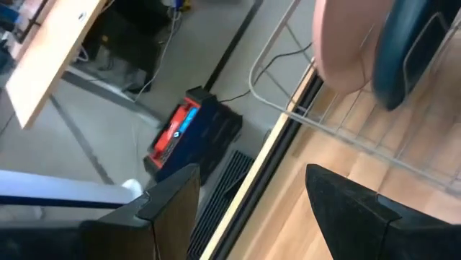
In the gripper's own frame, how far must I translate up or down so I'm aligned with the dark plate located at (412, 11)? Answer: up: 0.085 metres
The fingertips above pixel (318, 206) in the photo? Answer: yes
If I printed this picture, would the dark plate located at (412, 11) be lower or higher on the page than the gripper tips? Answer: higher
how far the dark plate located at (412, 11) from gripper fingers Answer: 0.212 metres
